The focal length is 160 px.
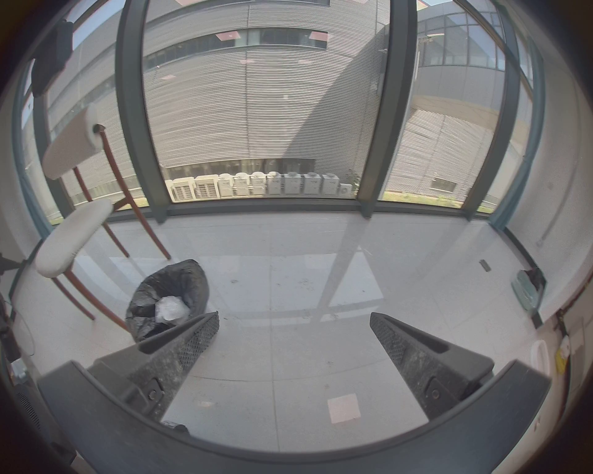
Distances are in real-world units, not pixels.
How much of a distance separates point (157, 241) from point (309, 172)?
37.42 inches

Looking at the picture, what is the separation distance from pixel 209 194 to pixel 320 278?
35.81 inches

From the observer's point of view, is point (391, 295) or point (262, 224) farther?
point (262, 224)

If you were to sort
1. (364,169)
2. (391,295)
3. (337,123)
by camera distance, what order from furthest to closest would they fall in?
(364,169) → (337,123) → (391,295)

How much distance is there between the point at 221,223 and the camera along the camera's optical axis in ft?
3.086

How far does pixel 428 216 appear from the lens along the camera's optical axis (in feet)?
3.818

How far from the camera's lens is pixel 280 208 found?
1054 mm

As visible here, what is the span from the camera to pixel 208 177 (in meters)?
0.933

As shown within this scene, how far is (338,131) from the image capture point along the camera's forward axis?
2.721 ft

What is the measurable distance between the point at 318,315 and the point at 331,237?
457mm

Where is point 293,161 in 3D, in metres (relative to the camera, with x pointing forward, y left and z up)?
(0.936, 0.013, 0.470)

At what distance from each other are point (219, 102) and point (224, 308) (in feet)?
3.342

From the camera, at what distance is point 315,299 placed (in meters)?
0.624

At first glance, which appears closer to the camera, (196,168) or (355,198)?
(196,168)

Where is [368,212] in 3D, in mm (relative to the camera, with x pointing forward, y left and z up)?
(1037, -502, 172)

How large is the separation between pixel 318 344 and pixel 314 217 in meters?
0.736

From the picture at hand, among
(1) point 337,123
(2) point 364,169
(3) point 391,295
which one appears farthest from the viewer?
(2) point 364,169

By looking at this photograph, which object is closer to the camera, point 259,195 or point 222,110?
point 222,110

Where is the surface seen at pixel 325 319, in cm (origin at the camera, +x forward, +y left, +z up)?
(56.4, -11.7, -31.4)

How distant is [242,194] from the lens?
41.13 inches

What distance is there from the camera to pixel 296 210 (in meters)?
1.074

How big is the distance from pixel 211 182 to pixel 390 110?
46.05 inches

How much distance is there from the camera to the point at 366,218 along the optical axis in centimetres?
105.9
